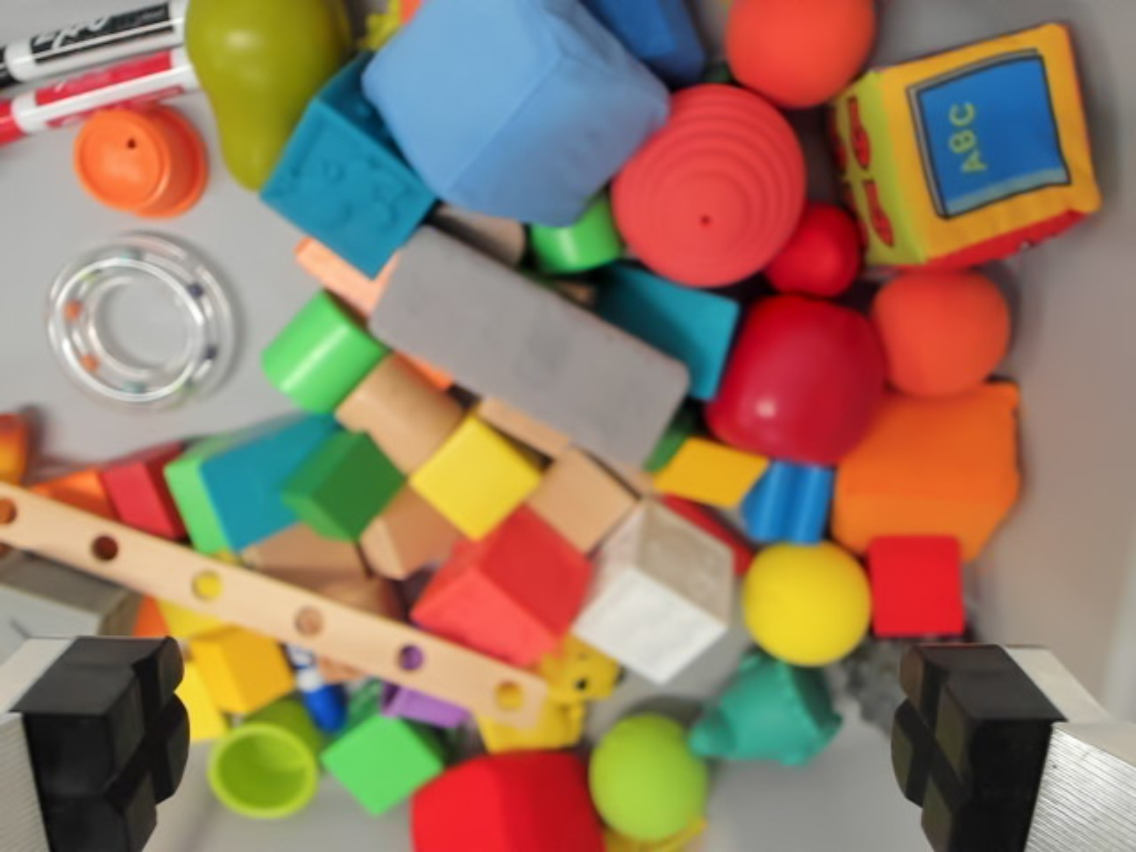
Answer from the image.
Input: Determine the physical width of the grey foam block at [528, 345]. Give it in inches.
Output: Approximately 1.9 in.
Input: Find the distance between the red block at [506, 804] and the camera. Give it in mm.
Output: 456 mm, roughly.
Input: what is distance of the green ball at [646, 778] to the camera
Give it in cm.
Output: Looks like 46.4 cm.
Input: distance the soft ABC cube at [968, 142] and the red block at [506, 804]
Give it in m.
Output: Around 0.352 m, point to point.
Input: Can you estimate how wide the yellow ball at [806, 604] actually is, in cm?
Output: I'd say 5.9 cm.
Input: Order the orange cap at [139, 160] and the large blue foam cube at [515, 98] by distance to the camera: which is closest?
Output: The large blue foam cube is nearer.
